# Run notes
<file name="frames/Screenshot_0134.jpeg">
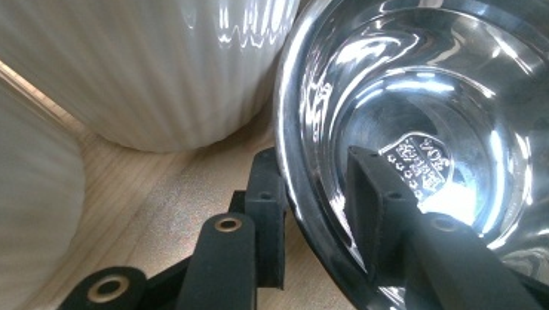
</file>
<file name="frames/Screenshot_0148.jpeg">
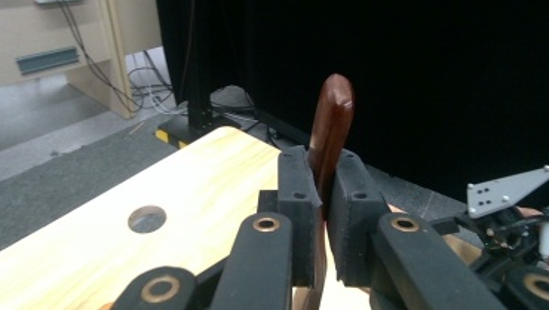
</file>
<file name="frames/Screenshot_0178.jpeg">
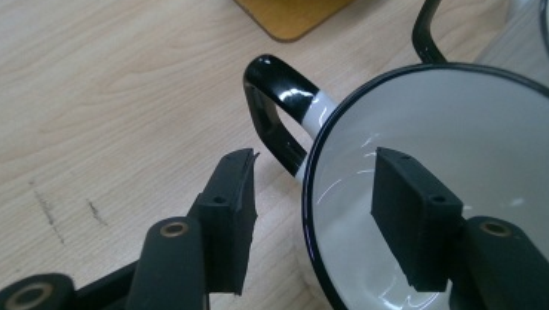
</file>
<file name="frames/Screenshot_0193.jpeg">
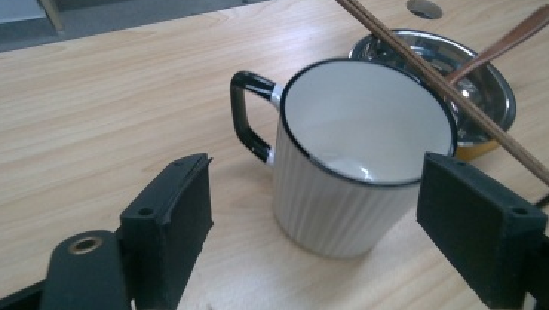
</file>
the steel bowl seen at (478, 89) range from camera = 26.6 cm
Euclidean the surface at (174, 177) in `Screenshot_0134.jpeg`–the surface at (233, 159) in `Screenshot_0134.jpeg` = 2.4 cm
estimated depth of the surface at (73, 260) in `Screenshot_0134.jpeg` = 11.1 cm
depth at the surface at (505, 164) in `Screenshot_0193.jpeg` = 27.2 cm
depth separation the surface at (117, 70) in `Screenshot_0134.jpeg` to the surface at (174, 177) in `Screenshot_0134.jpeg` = 6.0 cm
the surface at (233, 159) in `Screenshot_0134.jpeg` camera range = 12.9 cm
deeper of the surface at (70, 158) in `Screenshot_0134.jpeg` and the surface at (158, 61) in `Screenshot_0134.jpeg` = The surface at (70, 158) in `Screenshot_0134.jpeg`
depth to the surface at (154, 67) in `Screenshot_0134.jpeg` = 6.5 cm
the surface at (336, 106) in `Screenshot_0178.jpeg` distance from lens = 10.6 cm
